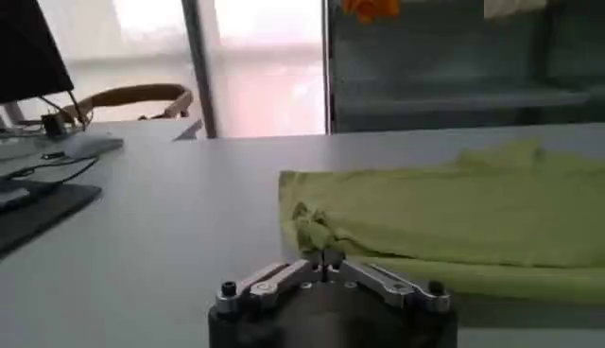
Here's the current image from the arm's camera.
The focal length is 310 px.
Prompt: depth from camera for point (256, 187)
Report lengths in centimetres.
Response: Depth: 44.7 cm.

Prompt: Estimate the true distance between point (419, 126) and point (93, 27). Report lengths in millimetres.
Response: Best guess: 1771 mm.

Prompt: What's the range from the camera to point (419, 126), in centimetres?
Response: Maybe 149.2 cm.

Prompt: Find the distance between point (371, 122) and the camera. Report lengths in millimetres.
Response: Around 1494 mm.

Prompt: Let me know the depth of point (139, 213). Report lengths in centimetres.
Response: Estimated at 40.0 cm.

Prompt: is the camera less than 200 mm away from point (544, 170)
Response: nope

